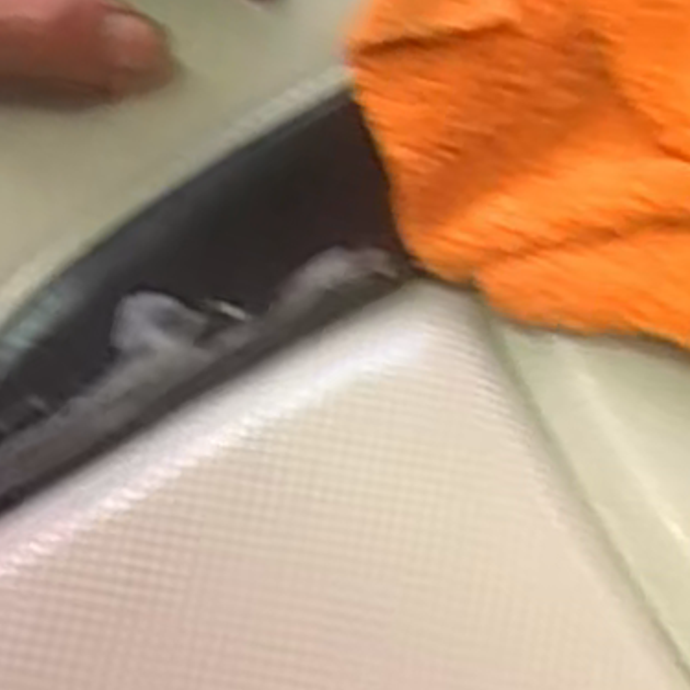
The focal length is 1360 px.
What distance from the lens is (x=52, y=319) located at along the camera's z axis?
13.61 inches

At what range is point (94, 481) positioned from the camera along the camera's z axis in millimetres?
356

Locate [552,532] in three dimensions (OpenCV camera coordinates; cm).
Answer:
(5.6, 5.1, 36.4)

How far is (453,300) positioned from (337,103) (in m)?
0.060

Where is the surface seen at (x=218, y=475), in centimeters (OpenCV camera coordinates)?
(-3.3, 3.5, 36.9)

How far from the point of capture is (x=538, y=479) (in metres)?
0.369

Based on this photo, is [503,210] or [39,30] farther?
[503,210]

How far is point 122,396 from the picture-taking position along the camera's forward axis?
35.2 centimetres

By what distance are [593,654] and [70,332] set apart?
15.7 cm

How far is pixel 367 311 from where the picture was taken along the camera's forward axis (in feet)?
1.238

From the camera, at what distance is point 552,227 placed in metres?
0.364

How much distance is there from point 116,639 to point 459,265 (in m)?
0.134

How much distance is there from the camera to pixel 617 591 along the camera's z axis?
359 millimetres

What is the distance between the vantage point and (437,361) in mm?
378

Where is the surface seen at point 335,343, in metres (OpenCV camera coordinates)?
(-0.002, 0.000, 0.376)

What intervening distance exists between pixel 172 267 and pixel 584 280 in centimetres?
10.6

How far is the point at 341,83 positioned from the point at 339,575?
13.0 cm

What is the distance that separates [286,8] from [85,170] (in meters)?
0.067

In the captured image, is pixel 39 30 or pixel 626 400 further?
pixel 626 400

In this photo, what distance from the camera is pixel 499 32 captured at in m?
0.364
